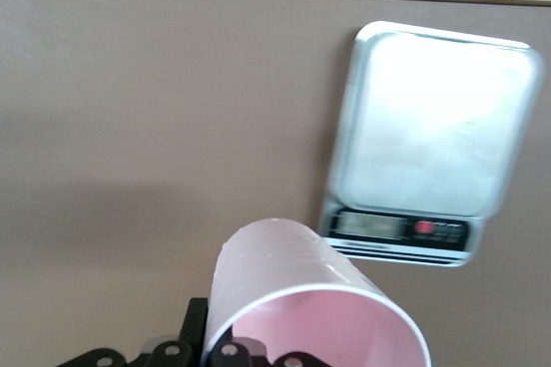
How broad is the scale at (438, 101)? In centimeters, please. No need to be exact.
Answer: 15cm or so.
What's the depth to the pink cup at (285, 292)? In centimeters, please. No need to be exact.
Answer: Close to 12cm.
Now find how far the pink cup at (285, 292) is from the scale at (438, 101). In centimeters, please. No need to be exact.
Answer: Just about 26cm.
